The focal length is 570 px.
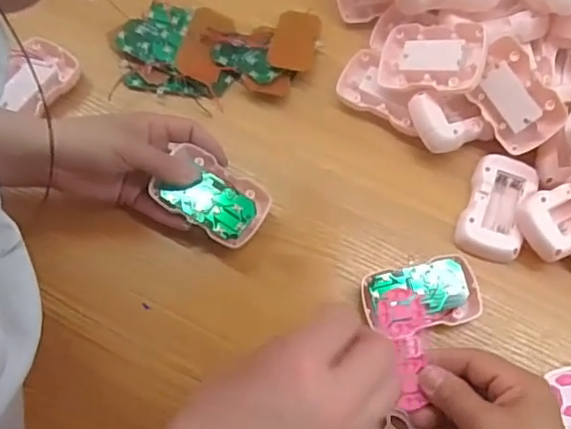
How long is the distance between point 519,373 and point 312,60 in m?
0.338

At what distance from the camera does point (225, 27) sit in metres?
0.557

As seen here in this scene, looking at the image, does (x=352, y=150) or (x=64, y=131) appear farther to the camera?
(x=352, y=150)

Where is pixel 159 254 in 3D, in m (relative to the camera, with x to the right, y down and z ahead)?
(-0.104, 0.035, 0.485)

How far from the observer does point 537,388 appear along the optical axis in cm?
31.6

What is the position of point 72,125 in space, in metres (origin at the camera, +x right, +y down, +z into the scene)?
(-0.161, -0.066, 0.455)

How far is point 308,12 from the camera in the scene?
566 millimetres

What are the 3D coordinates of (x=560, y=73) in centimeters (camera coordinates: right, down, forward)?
(25.0, -12.7, 50.9)

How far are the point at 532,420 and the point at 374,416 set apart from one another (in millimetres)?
106

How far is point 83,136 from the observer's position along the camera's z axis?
45.9cm

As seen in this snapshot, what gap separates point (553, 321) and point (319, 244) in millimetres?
206

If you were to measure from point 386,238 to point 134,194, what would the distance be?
215mm

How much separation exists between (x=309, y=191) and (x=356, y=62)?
0.132 meters

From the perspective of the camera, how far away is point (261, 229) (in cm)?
47.9

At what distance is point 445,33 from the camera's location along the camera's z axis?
0.479 metres

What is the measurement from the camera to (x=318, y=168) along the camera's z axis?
50.5cm

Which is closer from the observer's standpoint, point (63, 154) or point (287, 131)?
point (63, 154)

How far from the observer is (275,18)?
0.569 metres

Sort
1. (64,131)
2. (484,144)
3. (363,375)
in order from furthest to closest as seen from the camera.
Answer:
(484,144) → (64,131) → (363,375)

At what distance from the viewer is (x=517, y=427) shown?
0.294m

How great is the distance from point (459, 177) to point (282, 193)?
0.517 ft

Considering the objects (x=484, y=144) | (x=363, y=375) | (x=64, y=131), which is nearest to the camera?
(x=363, y=375)

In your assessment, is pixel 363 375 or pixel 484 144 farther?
pixel 484 144
